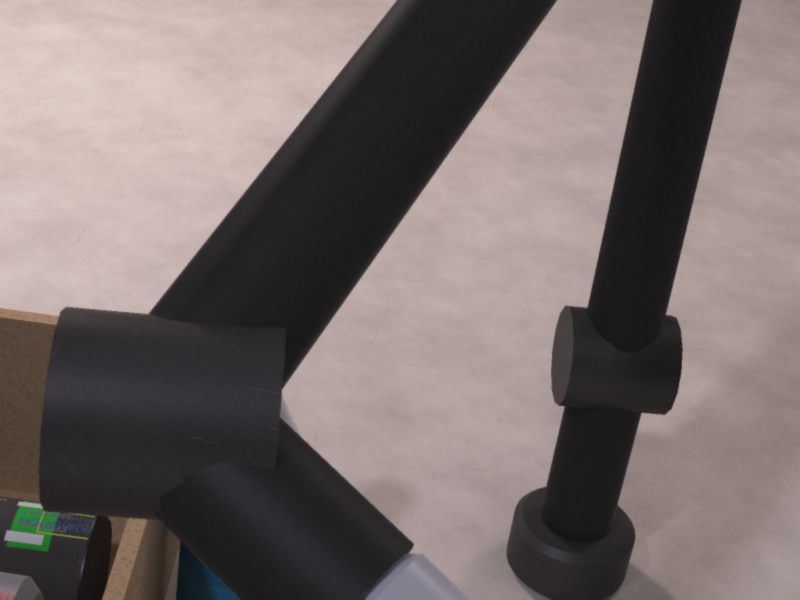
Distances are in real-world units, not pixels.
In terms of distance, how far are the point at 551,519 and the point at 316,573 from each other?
0.50 meters

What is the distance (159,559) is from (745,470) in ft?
1.35

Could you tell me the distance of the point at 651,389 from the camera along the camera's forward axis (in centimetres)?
79.7

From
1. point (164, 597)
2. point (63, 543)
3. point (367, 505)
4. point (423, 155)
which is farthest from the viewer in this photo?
point (164, 597)

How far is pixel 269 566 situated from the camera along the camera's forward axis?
0.38 m

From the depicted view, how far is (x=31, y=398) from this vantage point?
847mm

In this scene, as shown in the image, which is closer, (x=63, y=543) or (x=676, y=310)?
(x=63, y=543)

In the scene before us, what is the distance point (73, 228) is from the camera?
1.15m

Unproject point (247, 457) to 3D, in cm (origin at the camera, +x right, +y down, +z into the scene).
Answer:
(-3.8, 3.9, 38.1)

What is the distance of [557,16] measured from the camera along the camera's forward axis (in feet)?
5.44

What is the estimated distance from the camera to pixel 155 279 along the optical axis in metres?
1.10

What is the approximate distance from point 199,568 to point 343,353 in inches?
12.18

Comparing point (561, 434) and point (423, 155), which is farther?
point (561, 434)

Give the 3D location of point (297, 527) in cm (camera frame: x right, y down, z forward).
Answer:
(-2.5, 5.6, 37.8)

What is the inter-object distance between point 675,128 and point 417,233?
0.49 metres

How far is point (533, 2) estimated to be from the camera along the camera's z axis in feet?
1.59

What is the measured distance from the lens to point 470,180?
1.30 m

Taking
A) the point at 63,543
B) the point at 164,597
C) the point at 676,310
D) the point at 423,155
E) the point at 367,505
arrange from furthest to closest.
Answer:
the point at 676,310 → the point at 164,597 → the point at 63,543 → the point at 423,155 → the point at 367,505

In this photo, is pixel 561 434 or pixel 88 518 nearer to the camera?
pixel 88 518

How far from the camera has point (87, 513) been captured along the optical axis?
15.65 inches

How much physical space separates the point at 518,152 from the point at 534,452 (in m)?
0.44

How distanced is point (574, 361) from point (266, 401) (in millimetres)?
426

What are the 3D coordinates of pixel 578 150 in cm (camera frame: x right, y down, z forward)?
(15.9, -13.3, 137.7)
